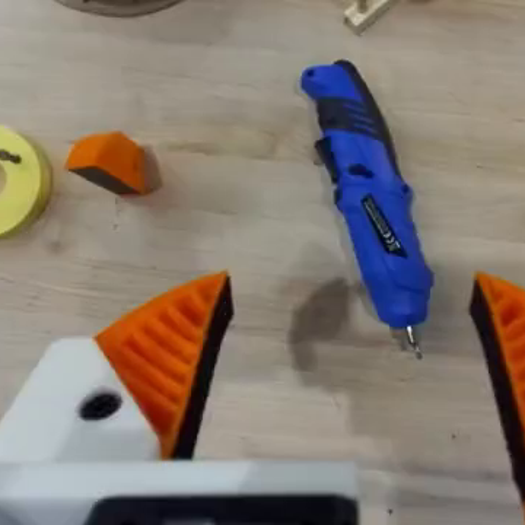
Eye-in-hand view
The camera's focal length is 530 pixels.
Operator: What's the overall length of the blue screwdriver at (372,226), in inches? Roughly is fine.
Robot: 8 inches
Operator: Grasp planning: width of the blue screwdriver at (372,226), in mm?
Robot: 53 millimeters
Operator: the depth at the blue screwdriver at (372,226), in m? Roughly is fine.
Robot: 0.37 meters
